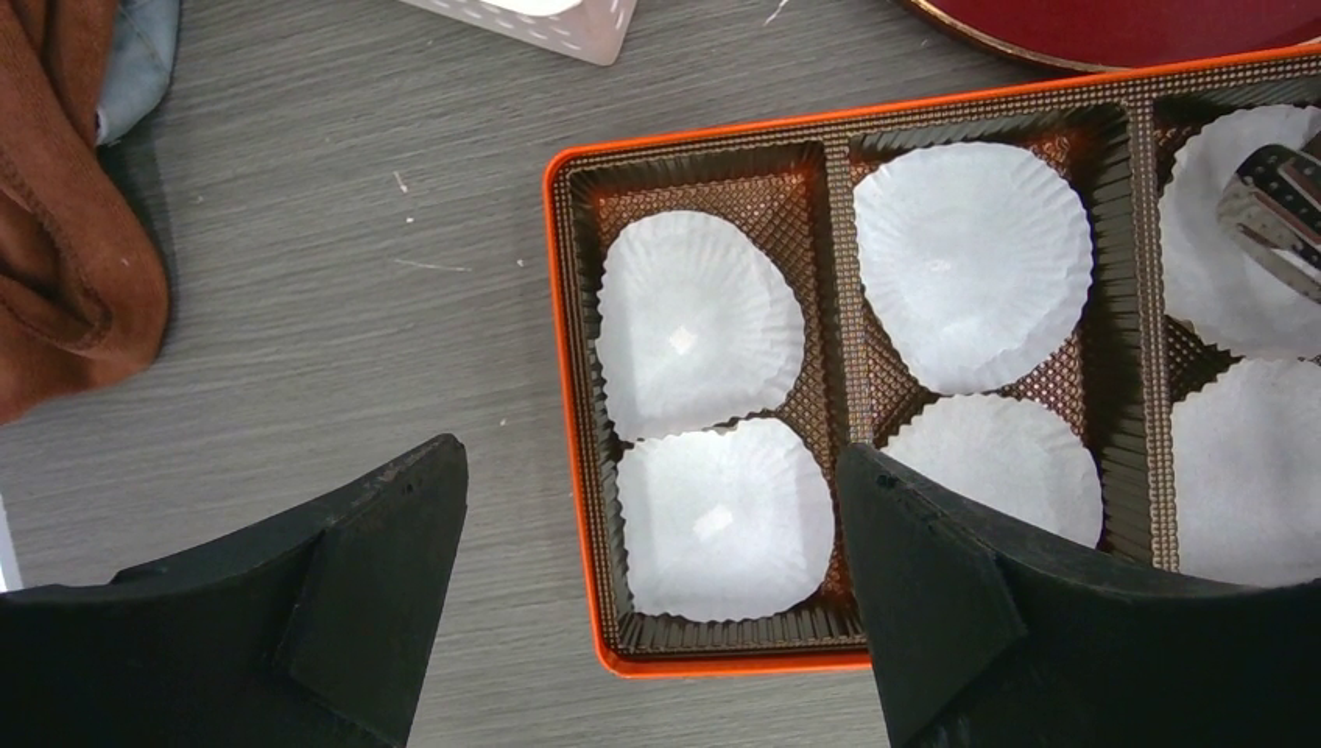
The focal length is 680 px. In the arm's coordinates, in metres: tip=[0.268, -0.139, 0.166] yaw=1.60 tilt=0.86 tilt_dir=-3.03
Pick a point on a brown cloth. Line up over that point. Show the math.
Brown cloth: pixel (84, 295)
Spot straight below the gripper: (683, 413)
Gap right in the image ≈ -0.268 m
Gap up in the image ≈ 0.052 m
Image right, in the arm's axes = (cos(yaw), sin(yaw)) = (cos(1.60), sin(1.60)) = (-0.029, 1.000)
Image up, in the arm's axes = (-sin(yaw), cos(yaw)) = (-1.000, -0.029)
Move = gap right × image right + gap up × image up = -0.268 × (-0.029, 1.000) + 0.052 × (-1.000, -0.029) = (-0.044, -0.270) m
Goal = tip + move = (0.268, -0.139) + (-0.044, -0.270) = (0.224, -0.409) m
Length of the move = √((-0.044)² + (-0.270)²) = 0.274 m
Lined up before the move (within 0.02 m)? 0.274 ≥ 0.02, so no
